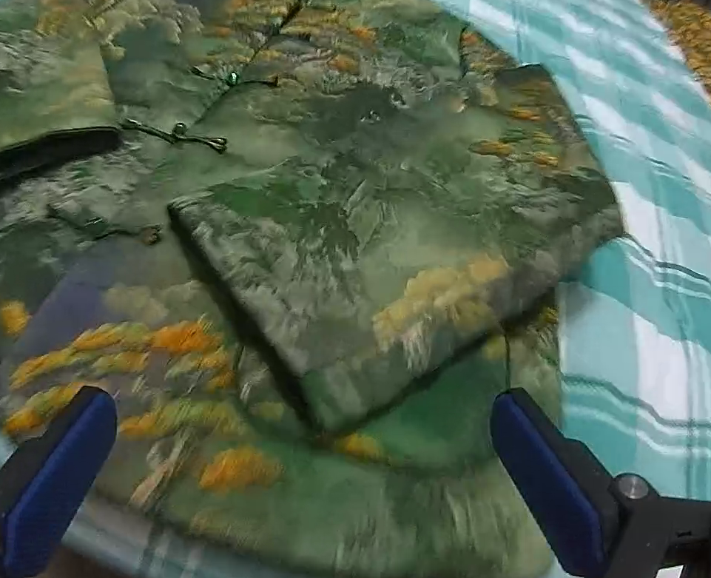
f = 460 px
Prompt: Determine whether the spot at pixel [447, 420] is located at a distance greater than 9 centimetres from the camera.
Response: Yes

Prompt: Report the depth value at the spot at pixel [428, 131]. Answer in centimetres. Roughly is fine. Tell me briefly.
Response: Close to 30 centimetres.

Prompt: Between the spot at pixel [400, 121] and the spot at pixel [501, 493], which is at greater depth? Answer in a sentence.
Response: The spot at pixel [400, 121] is further away.

